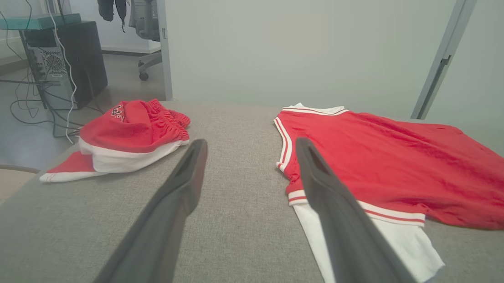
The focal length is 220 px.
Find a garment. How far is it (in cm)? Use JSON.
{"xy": [138, 132], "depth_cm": 30.6}
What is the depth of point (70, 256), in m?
0.21
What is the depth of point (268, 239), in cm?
23.9
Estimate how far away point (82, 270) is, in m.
0.20
